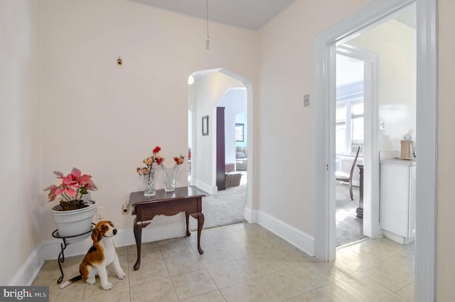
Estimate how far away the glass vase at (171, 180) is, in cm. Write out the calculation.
Edge pixels: (170, 167), (171, 192)
Physical size ≈ 26.7 cm
Size in pixels = √((171 - 170)² + (192 - 167)²) = 25 px
Focal length ≈ 210 px
Distance = focal length · physical size / size in pixels = 210 · 26.7 / 25 = 224.3 cm
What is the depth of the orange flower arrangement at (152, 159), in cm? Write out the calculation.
Edge pixels: (161, 148), (137, 173)
Physical size ≈ 36.1 cm
Size in pixels = √((161 - 137)² + (173 - 148)²) = 35 px
Distance = focal length · physical size / size in pixels = 210 · 36.1 / 35 = 216.6 cm
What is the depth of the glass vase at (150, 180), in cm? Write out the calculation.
Edge pixels: (151, 168), (151, 196)
Physical size ≈ 29.2 cm
Size in pixels = 196 - 168 = 28 px
Distance = focal length · physical size / size in pixels = 210 · 29.2 / 28 = 219.0 cm
